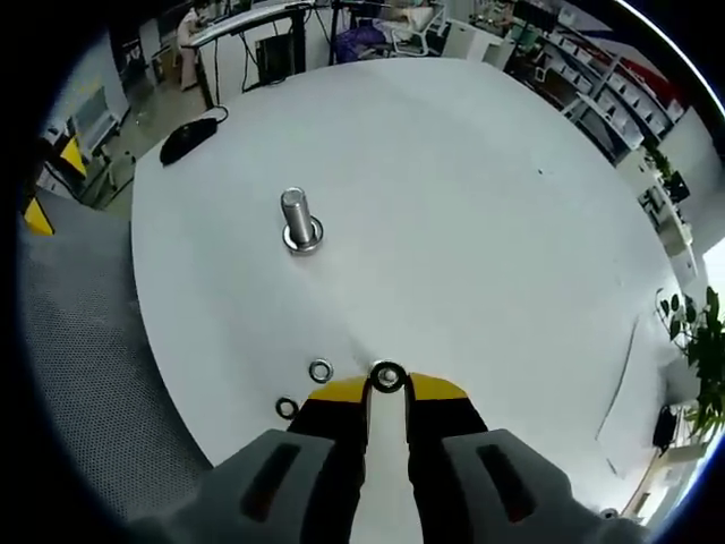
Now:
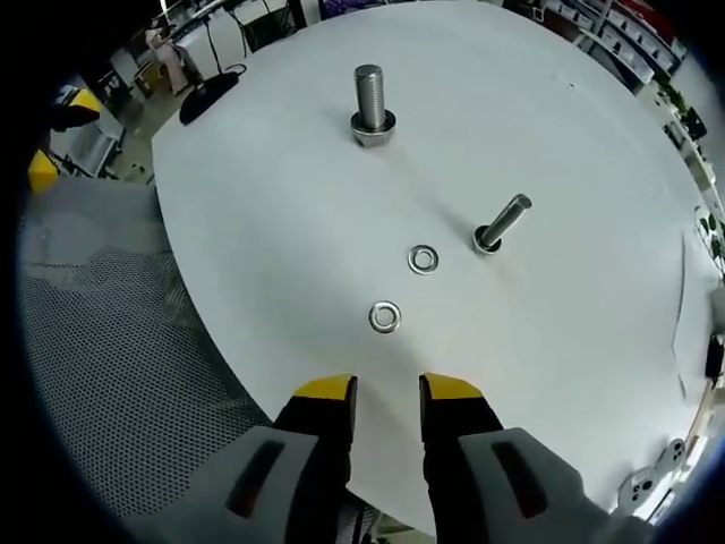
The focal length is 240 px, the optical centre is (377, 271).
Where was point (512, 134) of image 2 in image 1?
[445, 248]
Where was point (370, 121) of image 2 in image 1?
[299, 237]
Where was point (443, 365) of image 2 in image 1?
hidden
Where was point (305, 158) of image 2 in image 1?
[246, 251]
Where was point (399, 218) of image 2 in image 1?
[307, 331]
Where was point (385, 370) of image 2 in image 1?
hidden
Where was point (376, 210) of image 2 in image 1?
[291, 320]
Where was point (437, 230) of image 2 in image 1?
[336, 347]
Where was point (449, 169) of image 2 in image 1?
[362, 289]
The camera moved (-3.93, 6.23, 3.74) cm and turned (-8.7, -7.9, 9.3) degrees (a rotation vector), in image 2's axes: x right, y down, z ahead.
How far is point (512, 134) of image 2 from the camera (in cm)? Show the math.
Match in image 1: (445, 248)
Lens distortion: too large to triangulate
Depth by eye ~ 17.5 cm
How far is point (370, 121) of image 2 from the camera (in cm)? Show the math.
Match in image 1: (299, 237)
Lens distortion: too large to triangulate
Depth by eye ~ 15.4 cm
